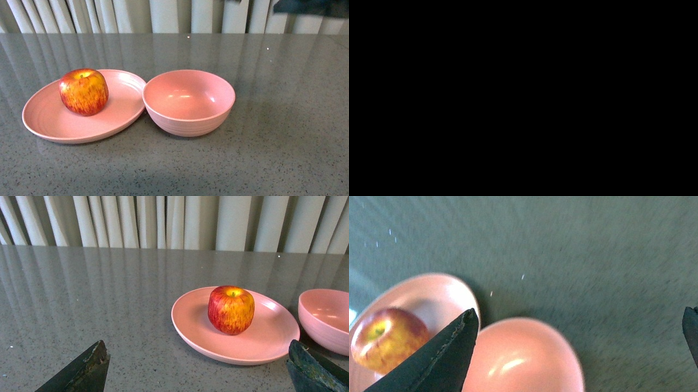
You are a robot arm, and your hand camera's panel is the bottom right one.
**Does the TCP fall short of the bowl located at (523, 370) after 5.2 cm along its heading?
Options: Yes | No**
Yes

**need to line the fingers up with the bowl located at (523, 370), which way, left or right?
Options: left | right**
left

